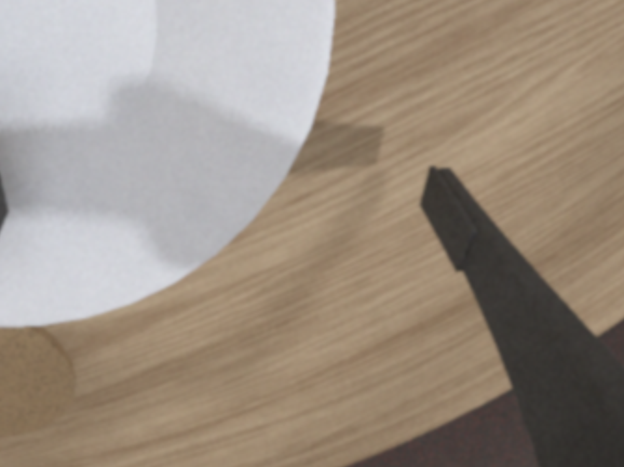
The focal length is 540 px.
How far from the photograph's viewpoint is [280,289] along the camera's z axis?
173 mm

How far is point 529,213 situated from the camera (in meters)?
0.190

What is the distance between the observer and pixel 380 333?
208 millimetres

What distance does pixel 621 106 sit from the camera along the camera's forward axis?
6.77 inches

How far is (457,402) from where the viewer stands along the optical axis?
0.281m

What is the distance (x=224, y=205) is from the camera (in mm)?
120

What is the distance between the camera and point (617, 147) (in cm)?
18.6

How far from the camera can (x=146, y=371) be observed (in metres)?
0.183

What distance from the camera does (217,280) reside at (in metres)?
0.161

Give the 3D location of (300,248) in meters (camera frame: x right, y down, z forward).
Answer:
(-0.003, 0.004, 0.163)

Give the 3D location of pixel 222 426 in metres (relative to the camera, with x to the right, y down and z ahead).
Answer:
(-0.035, 0.085, 0.225)
